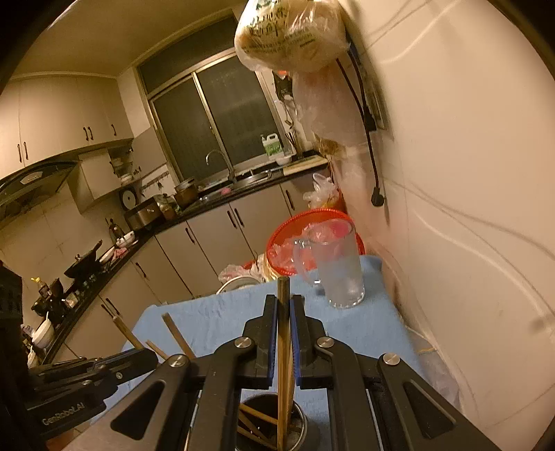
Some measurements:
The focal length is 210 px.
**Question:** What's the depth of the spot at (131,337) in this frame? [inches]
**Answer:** The spot at (131,337) sits about 4.9 inches away.

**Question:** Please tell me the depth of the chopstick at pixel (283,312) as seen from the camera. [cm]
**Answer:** Roughly 11.8 centimetres from the viewpoint.

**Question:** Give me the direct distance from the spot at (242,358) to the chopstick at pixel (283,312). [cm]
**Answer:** About 4.9 centimetres apart.

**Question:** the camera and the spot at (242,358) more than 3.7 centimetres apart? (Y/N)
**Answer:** Y

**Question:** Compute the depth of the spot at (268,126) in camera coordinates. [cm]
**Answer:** 172.2 centimetres from the camera.

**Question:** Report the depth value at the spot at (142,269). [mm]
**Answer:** Looks like 1304 millimetres.

